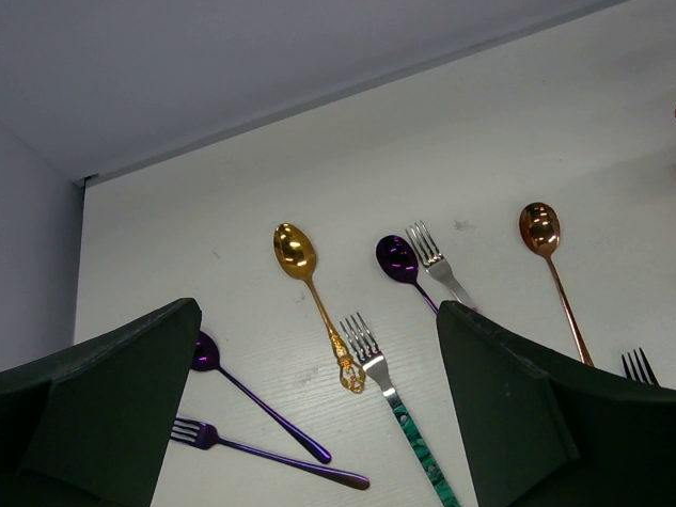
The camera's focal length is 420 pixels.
1. The purple fork seen at x=264, y=453 nearer to the lens than the gold spoon seen at x=296, y=252? Return a boolean.
True
2. Where along the depth axis is the copper spoon seen at x=539, y=226, counting from the camera?
Approximately 42.0 cm.
3. Estimate the camera's range to the teal-handled fork seen at x=372, y=355.
Approximately 41.3 cm.
4. Find the distance between the pink-handled fork seen at x=427, y=248 and the copper spoon seen at x=539, y=226.
Approximately 11.3 cm.
5. Next, the distance between the purple spoon seen at x=399, y=259 and the purple fork seen at x=264, y=453.
Approximately 23.1 cm.
6. Need depth of the pink-handled fork seen at x=427, y=248 from the camera.
Approximately 45.6 cm.
